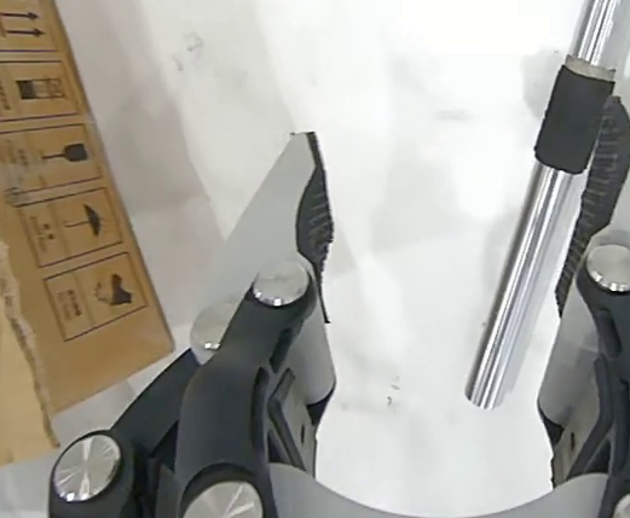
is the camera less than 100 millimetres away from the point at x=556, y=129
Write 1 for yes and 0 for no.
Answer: 0
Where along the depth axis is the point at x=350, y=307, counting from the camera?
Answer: About 282 millimetres.
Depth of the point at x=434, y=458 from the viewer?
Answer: About 280 millimetres.
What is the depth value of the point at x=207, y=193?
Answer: About 319 millimetres.
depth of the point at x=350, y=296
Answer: About 280 millimetres.
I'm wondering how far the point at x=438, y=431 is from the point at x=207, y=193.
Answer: About 163 millimetres.
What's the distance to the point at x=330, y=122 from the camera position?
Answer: About 255 millimetres.
